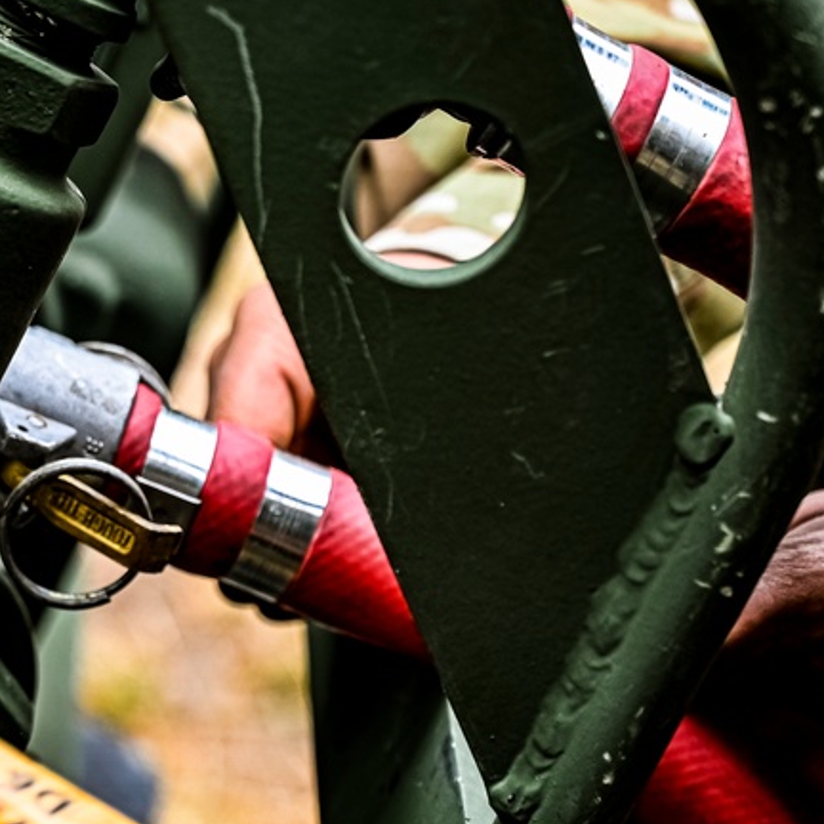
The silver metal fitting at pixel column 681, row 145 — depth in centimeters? 90.7 cm.
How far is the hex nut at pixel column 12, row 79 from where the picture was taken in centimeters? 86.0 cm.
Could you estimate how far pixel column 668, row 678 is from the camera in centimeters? 85.6 cm.
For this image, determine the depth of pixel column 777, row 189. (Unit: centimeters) 81.5 cm.
